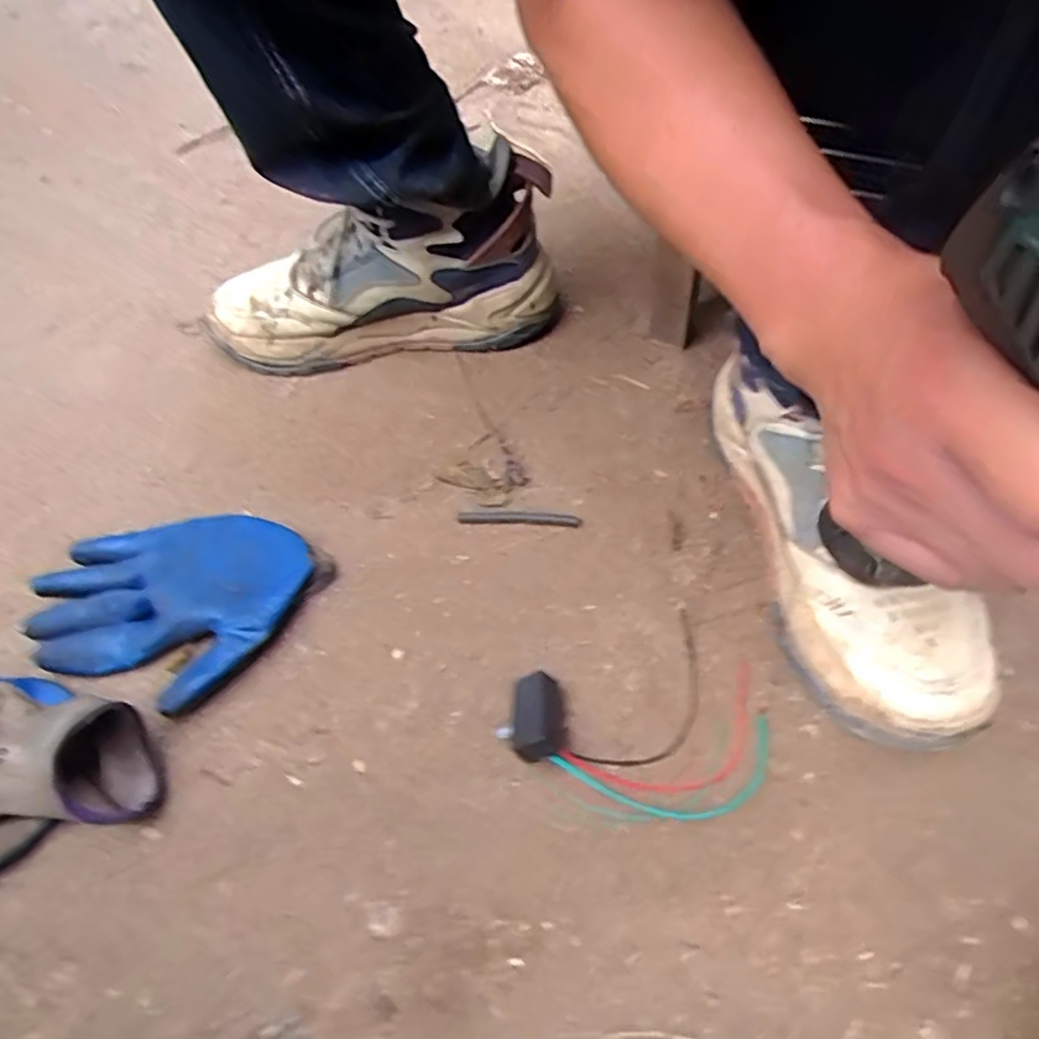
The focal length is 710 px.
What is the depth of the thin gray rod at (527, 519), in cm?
48.9
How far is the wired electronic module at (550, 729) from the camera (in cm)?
39.3
